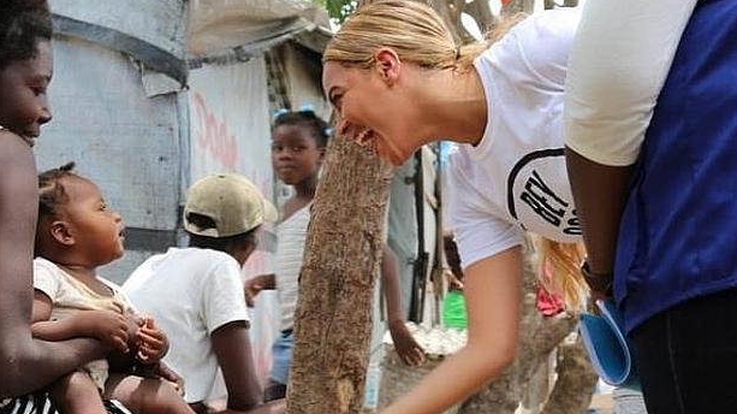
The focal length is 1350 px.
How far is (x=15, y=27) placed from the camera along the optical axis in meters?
2.61

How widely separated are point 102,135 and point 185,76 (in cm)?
47

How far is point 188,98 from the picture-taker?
583 cm

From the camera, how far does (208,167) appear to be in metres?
6.26

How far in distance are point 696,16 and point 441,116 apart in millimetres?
861

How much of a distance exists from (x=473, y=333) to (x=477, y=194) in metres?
0.27

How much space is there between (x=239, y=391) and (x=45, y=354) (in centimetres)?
167

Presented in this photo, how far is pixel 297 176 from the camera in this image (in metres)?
5.37

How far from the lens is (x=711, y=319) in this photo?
5.10ft

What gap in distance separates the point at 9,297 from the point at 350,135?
2.38 feet

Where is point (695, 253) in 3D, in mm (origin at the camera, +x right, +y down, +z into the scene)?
(376, 53, 1559)

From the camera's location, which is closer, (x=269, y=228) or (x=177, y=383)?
(x=177, y=383)

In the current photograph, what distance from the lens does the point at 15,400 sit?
8.39ft

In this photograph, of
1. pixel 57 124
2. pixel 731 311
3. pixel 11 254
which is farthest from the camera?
pixel 57 124

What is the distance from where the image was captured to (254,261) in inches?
273

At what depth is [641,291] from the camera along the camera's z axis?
1.63 m

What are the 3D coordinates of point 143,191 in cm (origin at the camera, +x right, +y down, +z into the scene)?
(-92, -6, 555)

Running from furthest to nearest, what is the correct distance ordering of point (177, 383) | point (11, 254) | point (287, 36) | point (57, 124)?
1. point (287, 36)
2. point (57, 124)
3. point (177, 383)
4. point (11, 254)

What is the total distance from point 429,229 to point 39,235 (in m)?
6.43

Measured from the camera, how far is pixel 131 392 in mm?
2966

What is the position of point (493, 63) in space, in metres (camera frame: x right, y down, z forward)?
(0.22, -0.25, 2.35)

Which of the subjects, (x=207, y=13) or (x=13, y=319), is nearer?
(x=13, y=319)

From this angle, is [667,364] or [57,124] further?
[57,124]
